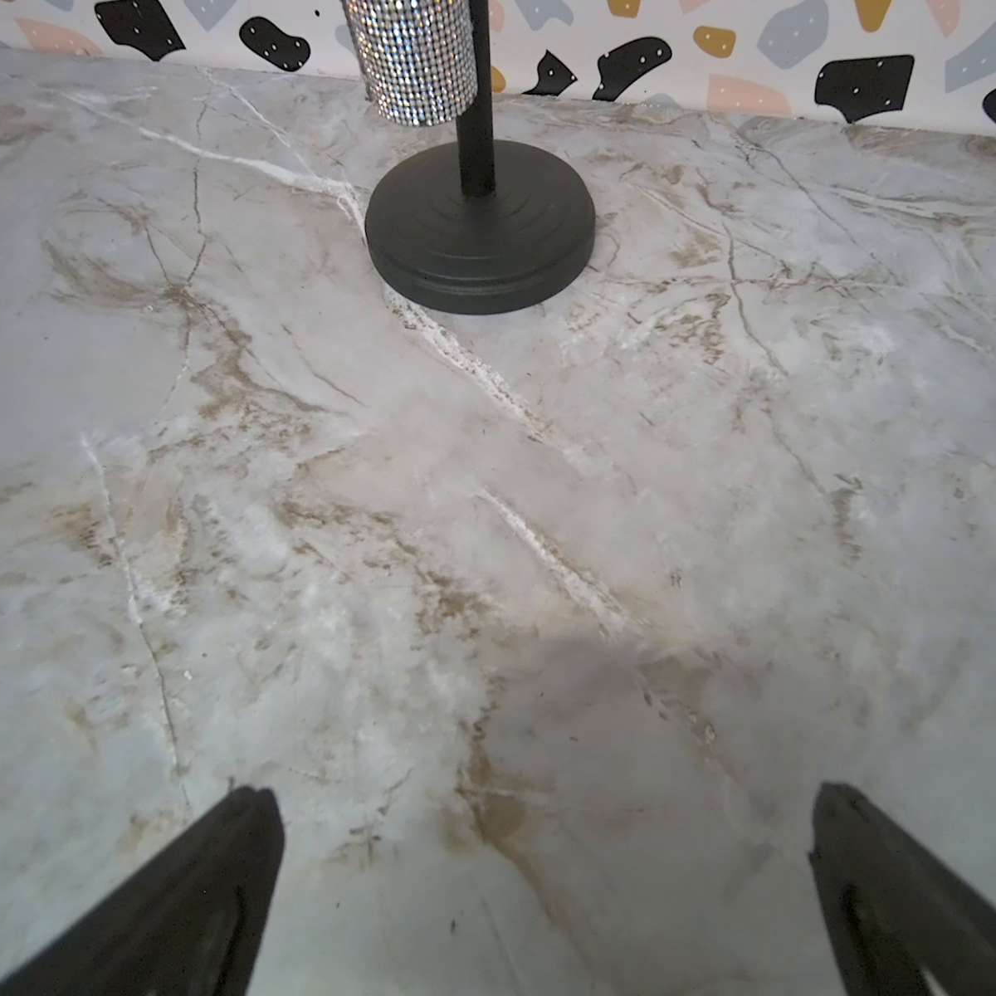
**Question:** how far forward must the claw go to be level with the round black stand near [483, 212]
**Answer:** 22.1 centimetres

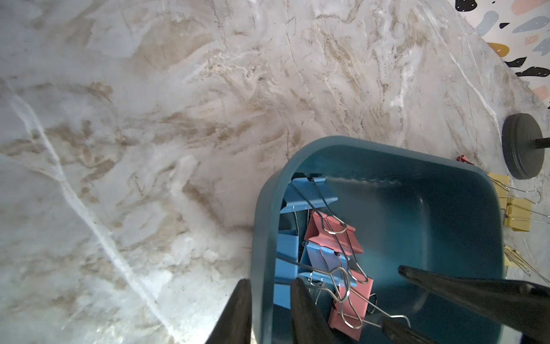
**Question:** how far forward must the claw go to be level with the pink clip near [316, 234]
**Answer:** 6.5 centimetres

